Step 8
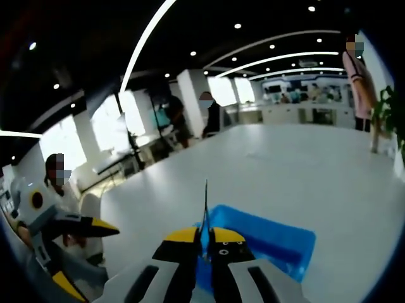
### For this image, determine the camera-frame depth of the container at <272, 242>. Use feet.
~0.5 ft

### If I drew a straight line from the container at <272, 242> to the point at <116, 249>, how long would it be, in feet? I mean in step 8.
~1.1 ft

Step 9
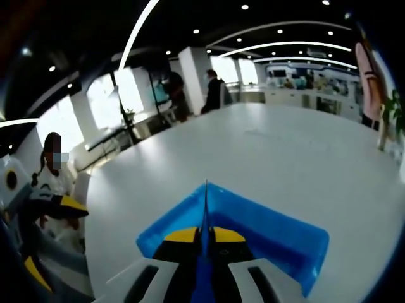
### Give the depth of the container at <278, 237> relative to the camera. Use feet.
~0.4 ft

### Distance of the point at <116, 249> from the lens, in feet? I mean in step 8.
~0.7 ft

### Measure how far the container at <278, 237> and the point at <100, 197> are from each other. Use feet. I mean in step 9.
~1.4 ft

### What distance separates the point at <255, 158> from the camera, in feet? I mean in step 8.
~1.5 ft

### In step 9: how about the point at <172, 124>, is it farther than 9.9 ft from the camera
no

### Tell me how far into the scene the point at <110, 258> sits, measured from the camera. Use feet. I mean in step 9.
~0.5 ft

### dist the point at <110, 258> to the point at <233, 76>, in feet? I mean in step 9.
~18.1 ft

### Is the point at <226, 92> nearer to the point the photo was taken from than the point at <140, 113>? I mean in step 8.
no

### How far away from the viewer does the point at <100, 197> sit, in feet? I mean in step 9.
~1.0 ft

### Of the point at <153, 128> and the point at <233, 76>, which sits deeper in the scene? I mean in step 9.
the point at <233, 76>

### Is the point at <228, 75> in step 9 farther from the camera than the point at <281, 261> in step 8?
yes

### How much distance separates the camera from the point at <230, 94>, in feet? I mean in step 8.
~15.3 ft

